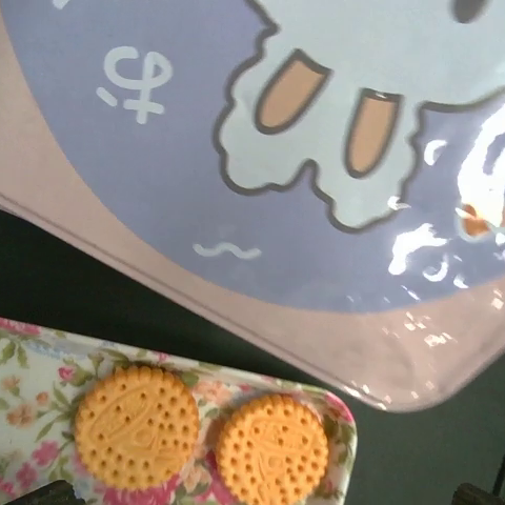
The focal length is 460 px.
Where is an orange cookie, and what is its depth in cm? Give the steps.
Location: (137, 410)
Edges: (75, 428), (198, 428)
Size in the image = 198 - 75 = 123 px
Real size: about 4.7 cm
Depth = focal length * real size / size in the image = 460 * 4.7 / 123 = 17.6 cm
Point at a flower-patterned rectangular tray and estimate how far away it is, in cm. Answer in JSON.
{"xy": [1, 372], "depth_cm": 17.7}
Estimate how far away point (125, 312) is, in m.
0.189
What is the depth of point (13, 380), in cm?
17.8
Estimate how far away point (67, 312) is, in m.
0.185
